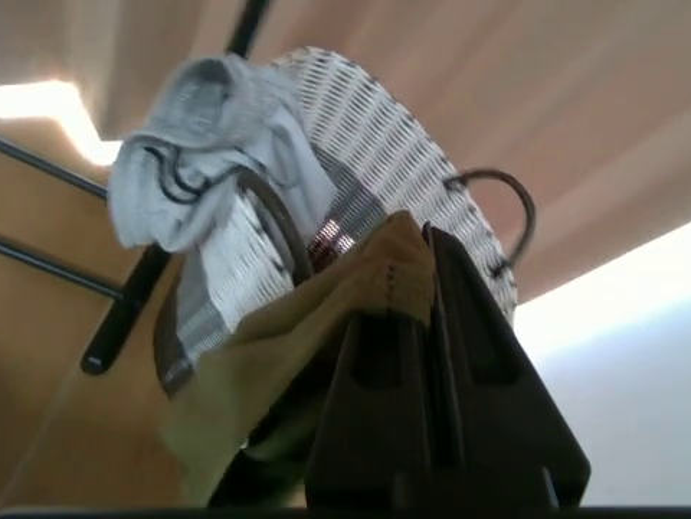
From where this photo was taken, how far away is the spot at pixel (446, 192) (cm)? approx. 59.9 cm
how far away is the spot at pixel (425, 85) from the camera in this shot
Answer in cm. approx. 73.4 cm
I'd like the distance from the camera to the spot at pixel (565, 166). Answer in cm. approx. 73.7 cm
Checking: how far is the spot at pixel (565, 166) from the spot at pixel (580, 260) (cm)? approx. 22.1 cm
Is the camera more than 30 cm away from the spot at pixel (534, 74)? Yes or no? yes
